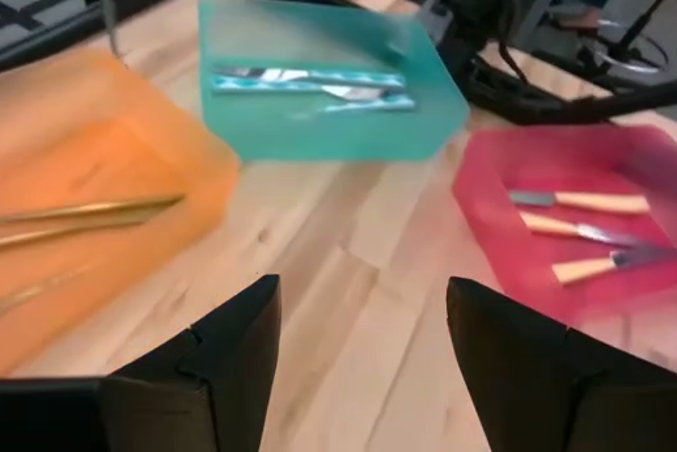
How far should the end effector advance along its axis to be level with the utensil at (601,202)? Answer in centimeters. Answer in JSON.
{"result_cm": 32.9}
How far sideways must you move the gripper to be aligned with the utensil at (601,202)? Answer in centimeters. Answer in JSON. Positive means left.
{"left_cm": -28.1}
